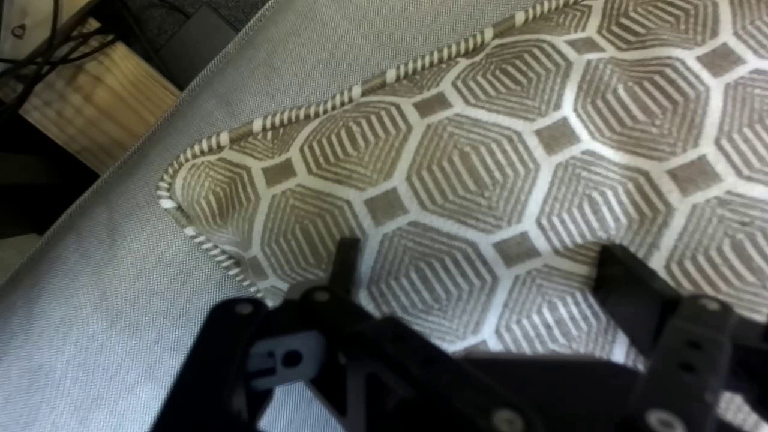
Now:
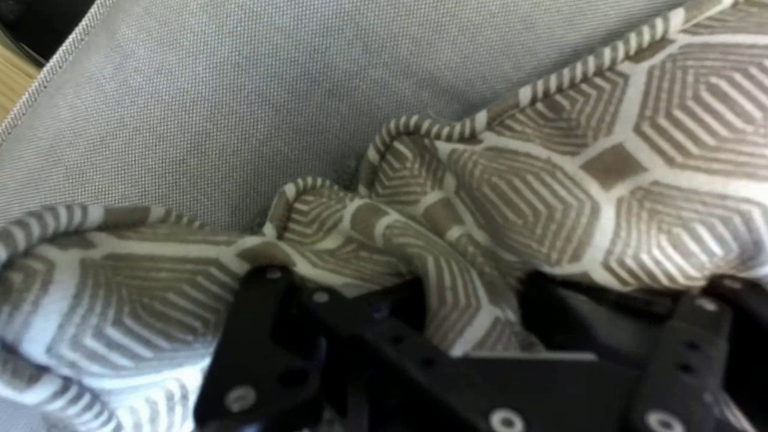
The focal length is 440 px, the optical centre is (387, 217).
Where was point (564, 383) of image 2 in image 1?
on the gripper
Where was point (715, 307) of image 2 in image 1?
on the gripper
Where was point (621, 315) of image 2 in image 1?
on the gripper
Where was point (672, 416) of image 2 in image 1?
on the gripper
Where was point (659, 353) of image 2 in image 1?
on the gripper
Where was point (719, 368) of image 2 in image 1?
on the gripper
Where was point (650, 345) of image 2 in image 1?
on the gripper
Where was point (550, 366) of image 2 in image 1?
on the gripper
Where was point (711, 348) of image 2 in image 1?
on the gripper
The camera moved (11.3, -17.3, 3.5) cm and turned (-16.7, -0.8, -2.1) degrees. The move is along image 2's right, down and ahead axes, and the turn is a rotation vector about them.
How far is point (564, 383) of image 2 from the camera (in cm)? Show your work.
Match in image 1: it moves with the camera, so can't triangulate
Depth by eye ≈ 8.8 cm
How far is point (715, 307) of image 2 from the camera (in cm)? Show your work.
Match in image 1: it moves with the camera, so can't triangulate
Depth by eye ≈ 11.4 cm
